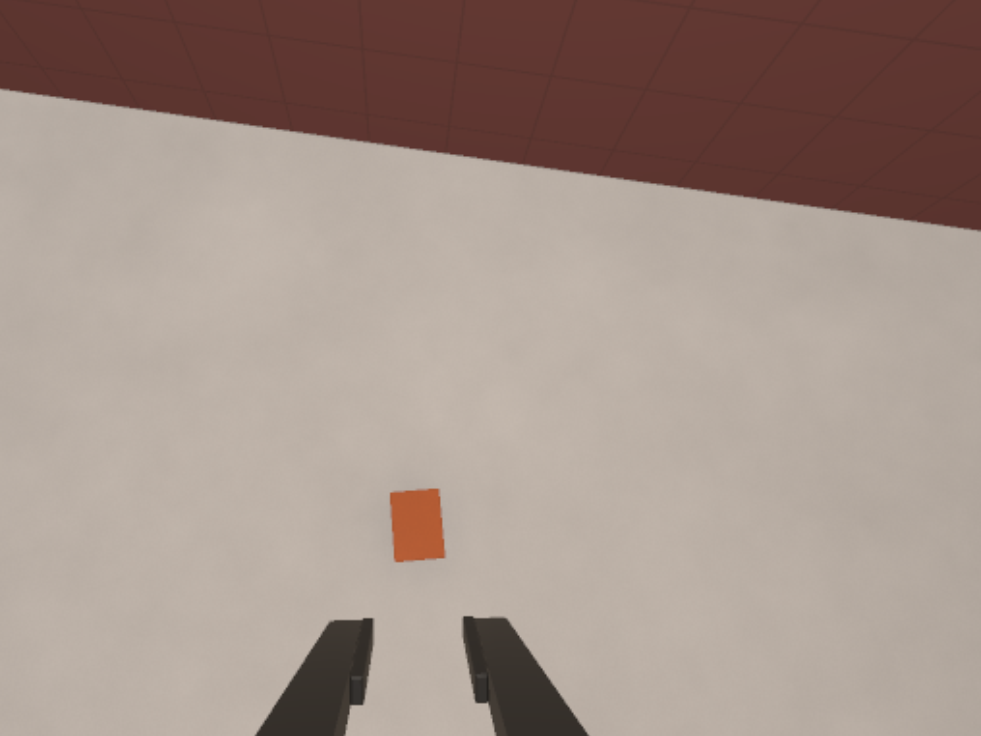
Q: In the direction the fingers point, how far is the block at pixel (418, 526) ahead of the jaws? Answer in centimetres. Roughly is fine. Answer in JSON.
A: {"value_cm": 9}
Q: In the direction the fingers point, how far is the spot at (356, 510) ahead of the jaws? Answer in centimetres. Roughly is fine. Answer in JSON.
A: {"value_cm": 10}
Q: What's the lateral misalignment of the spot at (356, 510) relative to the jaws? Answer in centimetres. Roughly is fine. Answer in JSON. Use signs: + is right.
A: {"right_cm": -2}
